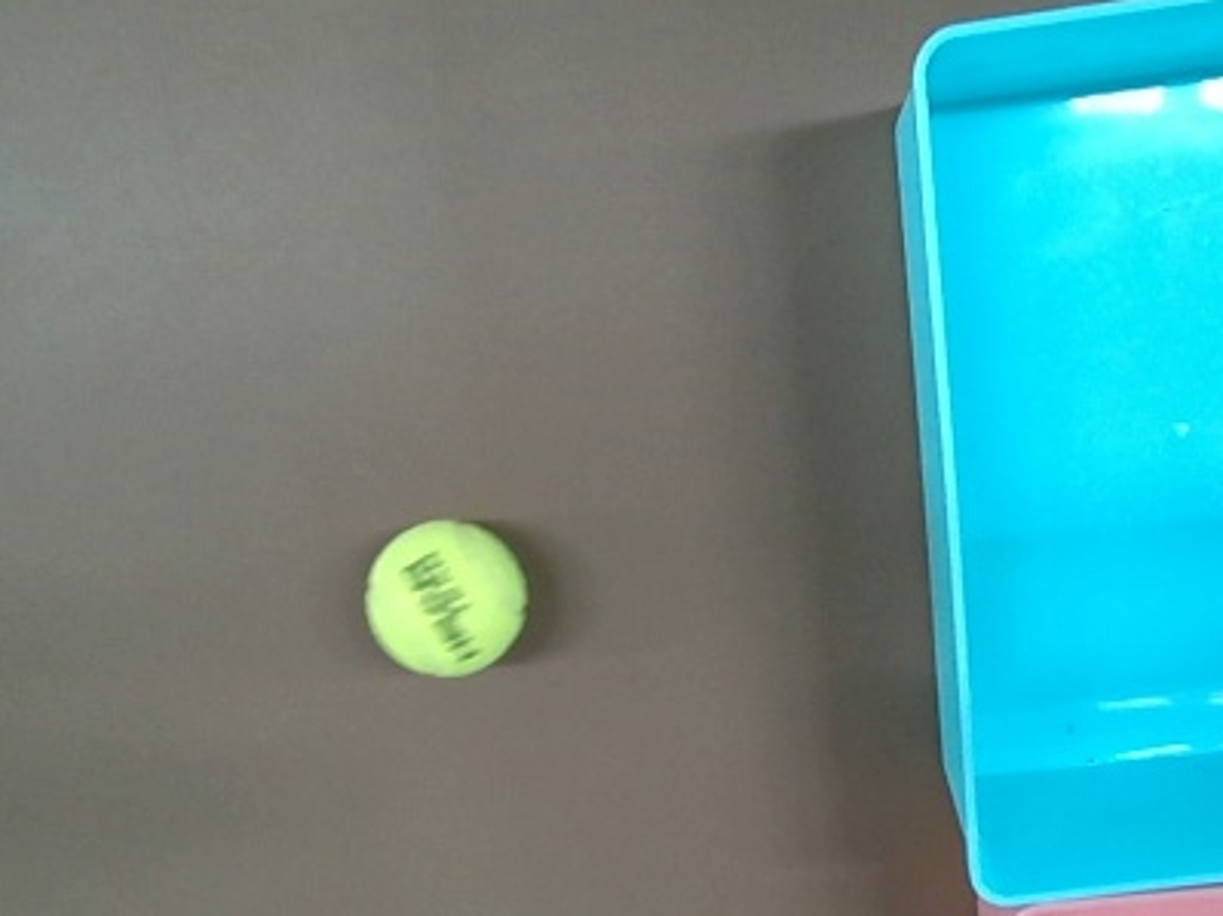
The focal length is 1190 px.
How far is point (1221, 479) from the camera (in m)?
0.518
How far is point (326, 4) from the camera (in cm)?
48.5
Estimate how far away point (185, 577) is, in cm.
54.5
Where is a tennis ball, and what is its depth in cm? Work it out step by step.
Pixel: (445, 580)
Edge pixels: (366, 598), (525, 598)
Apparent size = 525 − 366 = 159 px
Real size ≈ 6.6 cm
Distance = focal length × real size ÷ apparent size = 1190 × 6.6 ÷ 159 = 49.4 cm
